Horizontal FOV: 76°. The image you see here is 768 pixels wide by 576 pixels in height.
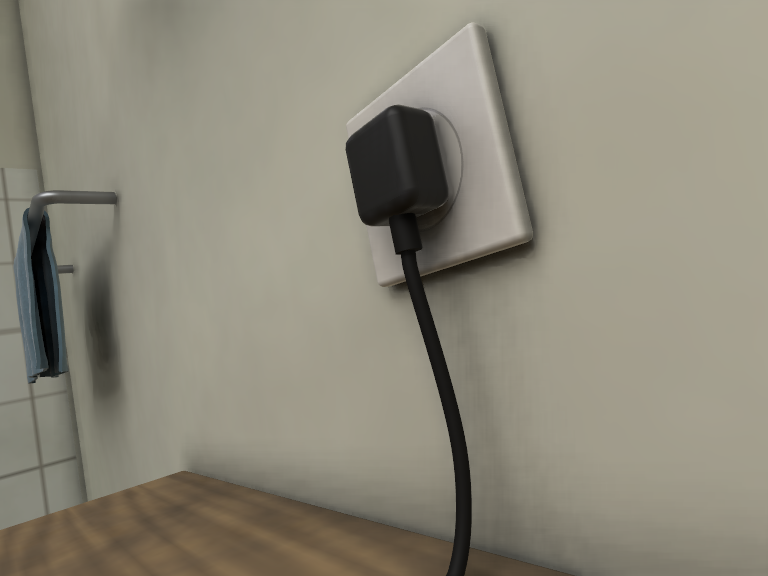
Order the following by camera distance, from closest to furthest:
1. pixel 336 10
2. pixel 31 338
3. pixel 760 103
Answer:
pixel 760 103 → pixel 336 10 → pixel 31 338

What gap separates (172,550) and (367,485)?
0.119 m

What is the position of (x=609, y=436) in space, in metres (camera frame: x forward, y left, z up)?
(0.162, -0.075, -0.049)

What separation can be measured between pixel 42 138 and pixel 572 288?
1.299 meters

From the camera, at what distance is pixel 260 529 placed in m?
0.284

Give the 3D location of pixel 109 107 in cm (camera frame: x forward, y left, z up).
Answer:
(62.2, 35.0, 23.0)

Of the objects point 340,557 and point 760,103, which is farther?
point 340,557

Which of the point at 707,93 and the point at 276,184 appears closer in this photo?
the point at 707,93

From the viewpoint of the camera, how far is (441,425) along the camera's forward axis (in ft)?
0.727

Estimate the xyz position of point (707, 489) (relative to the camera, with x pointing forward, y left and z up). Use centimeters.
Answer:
(14.1, -9.4, -5.8)

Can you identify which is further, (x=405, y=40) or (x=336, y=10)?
(x=336, y=10)

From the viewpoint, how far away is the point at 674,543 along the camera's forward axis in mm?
150

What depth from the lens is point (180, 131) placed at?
17.25 inches

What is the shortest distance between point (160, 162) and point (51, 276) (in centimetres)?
31.1

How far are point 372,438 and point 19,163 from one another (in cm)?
126.6

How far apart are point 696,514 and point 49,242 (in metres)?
0.748

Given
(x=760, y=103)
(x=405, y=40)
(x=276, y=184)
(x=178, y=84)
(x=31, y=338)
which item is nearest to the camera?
(x=760, y=103)

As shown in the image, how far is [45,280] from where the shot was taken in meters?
0.674

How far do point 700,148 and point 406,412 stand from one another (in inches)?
6.42

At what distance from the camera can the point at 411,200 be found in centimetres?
17.9

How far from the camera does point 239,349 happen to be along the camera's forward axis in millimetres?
384

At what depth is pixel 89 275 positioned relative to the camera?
82.8cm

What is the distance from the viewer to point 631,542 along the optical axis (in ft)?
0.525
